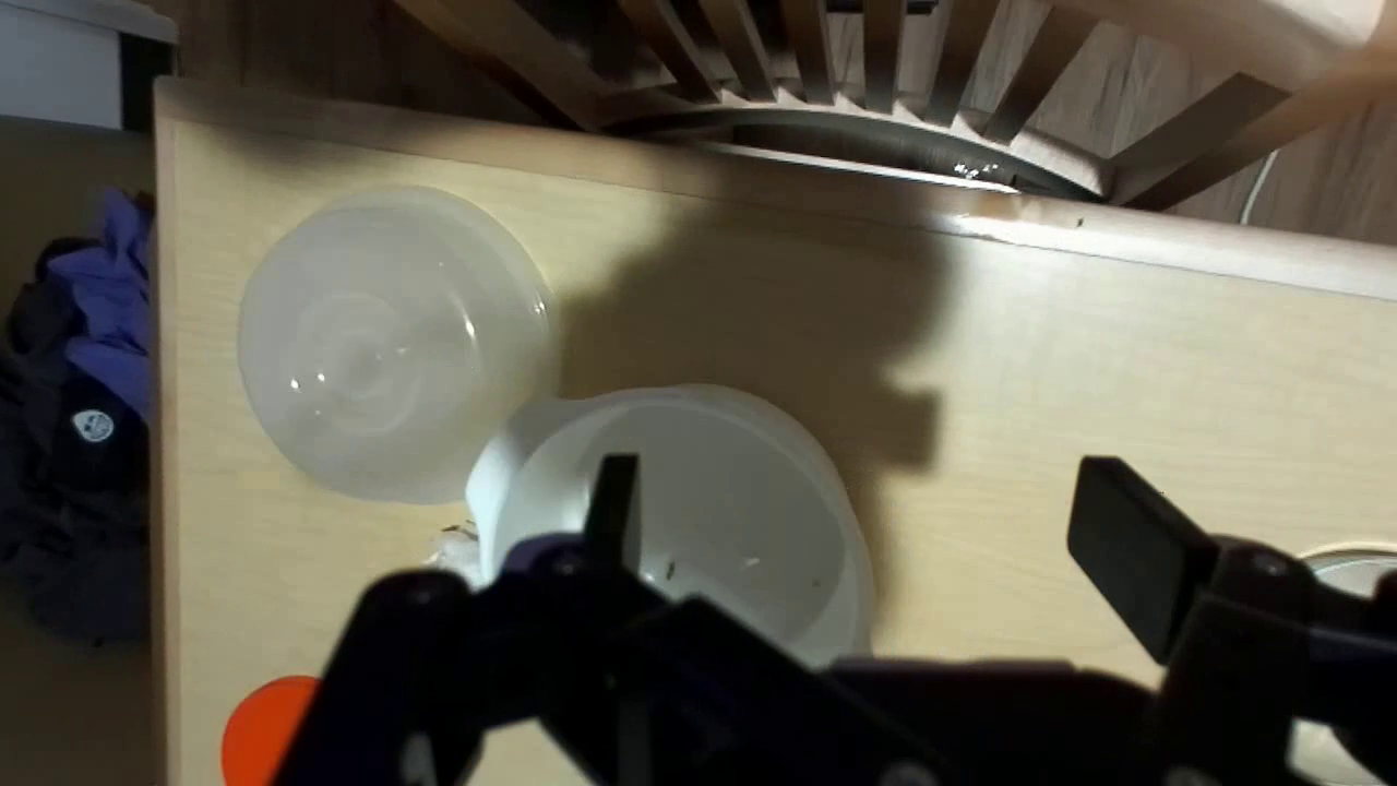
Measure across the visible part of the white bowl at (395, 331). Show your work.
True size ≈ 18.7 cm
Opposite edges: (290, 458), (497, 223)
Size in the image = √((497 − 290)² + (458 − 223)²) = 313 px
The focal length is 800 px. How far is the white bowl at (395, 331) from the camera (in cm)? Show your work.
Distance = focal length × true size / size in the image = 800 × 18.7 / 313 = 47.8 cm
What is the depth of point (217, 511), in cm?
55.8
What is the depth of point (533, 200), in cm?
47.2
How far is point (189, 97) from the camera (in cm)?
50.4
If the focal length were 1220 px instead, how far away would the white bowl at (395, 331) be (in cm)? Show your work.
Distance = focal length × true size / size in the image = 1220 × 18.7 / 313 = 72.9 cm
